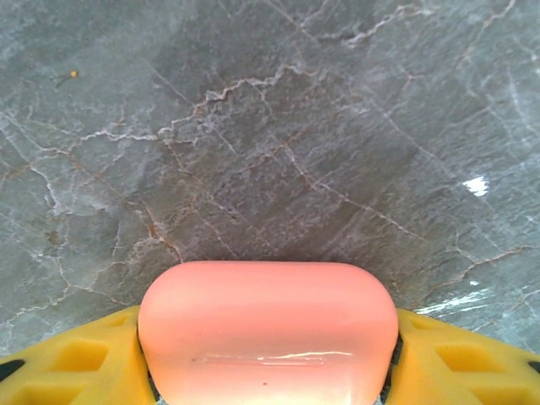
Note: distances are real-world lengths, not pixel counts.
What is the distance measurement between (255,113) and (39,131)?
47 mm

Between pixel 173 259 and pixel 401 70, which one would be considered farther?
pixel 173 259

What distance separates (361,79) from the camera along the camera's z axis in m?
0.064

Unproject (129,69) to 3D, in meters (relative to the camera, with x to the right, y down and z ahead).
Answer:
(-0.028, -0.026, 0.064)

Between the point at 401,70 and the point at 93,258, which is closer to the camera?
the point at 401,70

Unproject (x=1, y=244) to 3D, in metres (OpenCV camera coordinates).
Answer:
(-0.071, 0.012, 0.085)

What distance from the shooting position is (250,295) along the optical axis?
7.0cm

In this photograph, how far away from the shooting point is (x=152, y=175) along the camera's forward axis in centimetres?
7.4

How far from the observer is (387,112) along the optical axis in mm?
66

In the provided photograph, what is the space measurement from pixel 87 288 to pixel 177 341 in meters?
0.039

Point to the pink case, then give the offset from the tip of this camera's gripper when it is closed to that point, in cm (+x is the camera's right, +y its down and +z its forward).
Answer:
[268, 325], offset (-0.1, -0.9, -2.5)

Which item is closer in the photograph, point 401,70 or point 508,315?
point 401,70

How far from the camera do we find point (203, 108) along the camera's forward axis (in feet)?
0.221

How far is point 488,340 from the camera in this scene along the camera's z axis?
0.070m

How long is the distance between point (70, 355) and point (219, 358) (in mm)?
30

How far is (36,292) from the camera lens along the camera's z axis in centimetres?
9.2

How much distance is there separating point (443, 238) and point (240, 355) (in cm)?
5.4

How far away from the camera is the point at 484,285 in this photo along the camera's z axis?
8.5 cm
